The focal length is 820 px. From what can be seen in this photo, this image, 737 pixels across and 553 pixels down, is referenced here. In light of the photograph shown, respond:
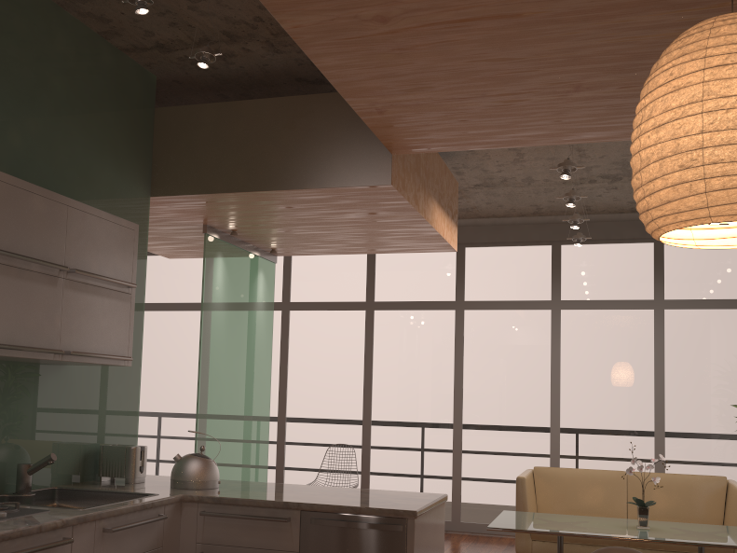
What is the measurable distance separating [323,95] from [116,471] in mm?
2462

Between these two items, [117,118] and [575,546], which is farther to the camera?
[575,546]

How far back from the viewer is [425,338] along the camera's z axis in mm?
9046

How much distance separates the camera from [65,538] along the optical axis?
3.13 meters

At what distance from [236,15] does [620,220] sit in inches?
215

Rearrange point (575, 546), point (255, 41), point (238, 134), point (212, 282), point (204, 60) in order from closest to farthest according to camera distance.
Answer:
point (204, 60) < point (255, 41) < point (238, 134) < point (212, 282) < point (575, 546)

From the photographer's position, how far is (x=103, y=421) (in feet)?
15.1

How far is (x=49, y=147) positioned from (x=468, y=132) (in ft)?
7.09

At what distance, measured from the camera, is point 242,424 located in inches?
255

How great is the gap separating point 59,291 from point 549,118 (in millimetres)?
2465

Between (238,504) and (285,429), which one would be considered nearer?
(238,504)

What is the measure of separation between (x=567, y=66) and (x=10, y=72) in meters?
2.60

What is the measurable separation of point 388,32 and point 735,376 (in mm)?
6360

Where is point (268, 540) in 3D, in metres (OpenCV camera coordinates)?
(-0.48, 1.27, 3.88)

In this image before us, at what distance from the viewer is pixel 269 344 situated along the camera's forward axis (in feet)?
23.1

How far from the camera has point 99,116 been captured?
4.67 m

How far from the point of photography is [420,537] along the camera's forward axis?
3.82 m

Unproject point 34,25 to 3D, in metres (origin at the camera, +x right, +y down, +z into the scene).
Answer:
(-1.67, -1.25, 4.16)

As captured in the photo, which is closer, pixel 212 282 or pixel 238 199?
pixel 238 199

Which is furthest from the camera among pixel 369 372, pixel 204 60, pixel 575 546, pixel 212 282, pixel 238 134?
pixel 369 372

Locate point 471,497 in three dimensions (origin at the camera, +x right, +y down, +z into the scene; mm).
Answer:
(1097, 2347, 8643)

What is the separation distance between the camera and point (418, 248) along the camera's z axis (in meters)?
6.67

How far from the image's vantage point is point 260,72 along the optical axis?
5.18 meters
